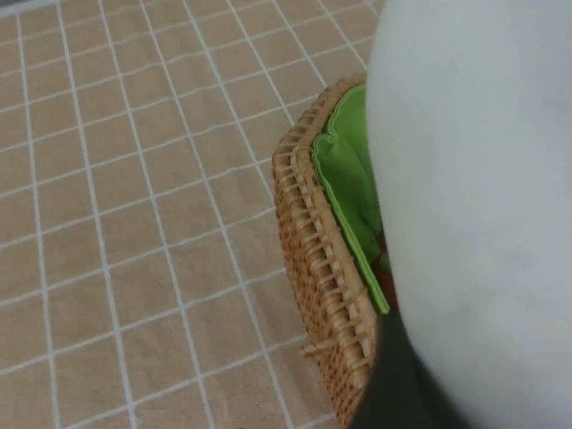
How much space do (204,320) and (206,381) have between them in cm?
3.9

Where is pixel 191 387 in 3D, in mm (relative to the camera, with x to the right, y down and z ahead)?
(-55, 101, 317)

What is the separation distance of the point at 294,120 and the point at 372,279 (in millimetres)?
256

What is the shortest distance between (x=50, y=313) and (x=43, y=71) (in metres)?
0.255

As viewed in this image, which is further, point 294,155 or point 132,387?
point 132,387

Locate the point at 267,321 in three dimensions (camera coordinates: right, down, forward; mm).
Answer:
(-12, 67, 336)

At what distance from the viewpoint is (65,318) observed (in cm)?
35.4

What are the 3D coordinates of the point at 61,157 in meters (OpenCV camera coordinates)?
(-0.177, -0.045, 0.442)

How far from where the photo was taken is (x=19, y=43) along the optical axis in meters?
0.538

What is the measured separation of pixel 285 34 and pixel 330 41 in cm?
4.4

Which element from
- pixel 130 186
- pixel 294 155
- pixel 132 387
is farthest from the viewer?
pixel 130 186

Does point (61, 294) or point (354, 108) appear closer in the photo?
point (354, 108)

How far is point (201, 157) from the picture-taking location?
0.426m

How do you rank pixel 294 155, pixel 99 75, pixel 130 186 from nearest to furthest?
pixel 294 155
pixel 130 186
pixel 99 75

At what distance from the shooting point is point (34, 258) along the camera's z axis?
385 millimetres

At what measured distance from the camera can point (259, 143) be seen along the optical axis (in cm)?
42.9

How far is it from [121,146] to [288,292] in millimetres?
195

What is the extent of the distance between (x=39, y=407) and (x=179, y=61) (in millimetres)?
312

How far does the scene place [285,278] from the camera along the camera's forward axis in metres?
0.350

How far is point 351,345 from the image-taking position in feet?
0.631

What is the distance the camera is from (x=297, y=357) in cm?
32.1

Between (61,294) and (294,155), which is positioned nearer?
(294,155)

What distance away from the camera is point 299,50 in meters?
0.492
